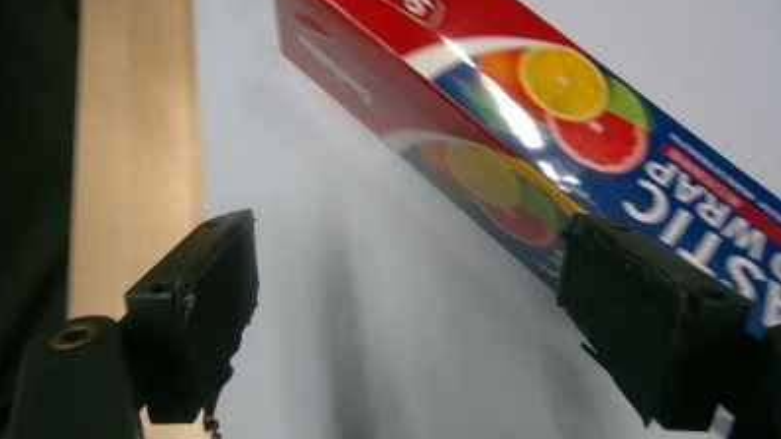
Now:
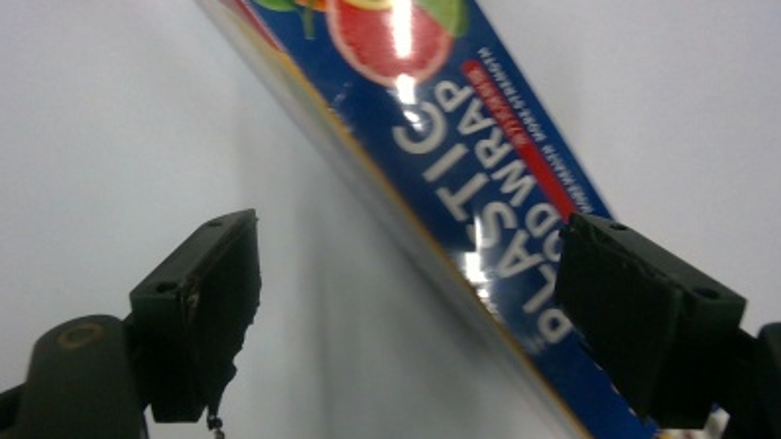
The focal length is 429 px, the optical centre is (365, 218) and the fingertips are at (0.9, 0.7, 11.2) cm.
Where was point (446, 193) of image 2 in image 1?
[686, 254]
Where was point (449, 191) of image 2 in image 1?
[689, 251]
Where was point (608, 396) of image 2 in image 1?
out of view
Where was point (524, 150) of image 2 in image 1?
[742, 208]
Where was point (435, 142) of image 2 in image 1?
[661, 211]
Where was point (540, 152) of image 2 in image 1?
[756, 208]
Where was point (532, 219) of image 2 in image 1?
[778, 270]
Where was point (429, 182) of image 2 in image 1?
[670, 245]
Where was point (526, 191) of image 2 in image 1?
[761, 244]
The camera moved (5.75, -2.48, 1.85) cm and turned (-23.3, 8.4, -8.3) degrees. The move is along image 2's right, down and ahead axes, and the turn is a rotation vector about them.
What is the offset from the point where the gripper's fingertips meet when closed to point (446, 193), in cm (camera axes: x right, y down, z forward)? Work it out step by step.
Same point in image 1: (686, 254)
Lens distortion: small
Corrected for the turn = (686, 254) rotated by (23.3, -8.4, 8.3) degrees = (608, 120)
Shift in x = 608 - 446 = 162 px
Pixels from centre = 608 - 365 = 243 px
Depth = (focal length · move right - pixels from centre · move ahead) / shift = (429 · 5.75 - 243 · 1.85) / 162 = (2466.75 - 449.55) / 162 = 2017.2 / 162 = 12.5 cm
Right of the camera = (x - centre x) · depth / focal length = (446 - 365) · 12.5 / 429 = 2.4 cm
Down from the camera = (y - centre y) · depth / focal length = (193 - 218) · 12.5 / 429 = -0.7 cm
Offset = (right, down, depth) - fingertips = (2.4, -0.7, 12.5) - (0.9, 0.7, 11.2) = (1.5, -1.4, 1.3) cm
Between the fingers? no
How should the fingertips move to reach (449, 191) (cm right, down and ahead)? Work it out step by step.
Same point in image 1: (689, 251)
Lens distortion: small
Corrected for the turn = (689, 251) rotated by (23.3, -8.4, 8.3) degrees = (612, 118)
Shift in x = 612 - 449 = 163 px
Pixels from centre = 612 - 365 = 247 px
Depth = (focal length · move right - pixels from centre · move ahead) / shift = (429 · 5.75 - 247 · 1.85) / 163 = (2466.75 - 456.95) / 163 = 2009.8 / 163 = 12.3 cm
Right of the camera = (x - centre x) · depth / focal length = (449 - 365) · 12.3 / 429 = 2.4 cm
Down from the camera = (y - centre y) · depth / focal length = (191 - 218) · 12.3 / 429 = -0.8 cm
Offset = (right, down, depth) - fingertips = (2.4, -0.8, 12.3) - (0.9, 0.7, 11.2) = (1.5, -1.5, 1.1) cm
Between the fingers? maybe
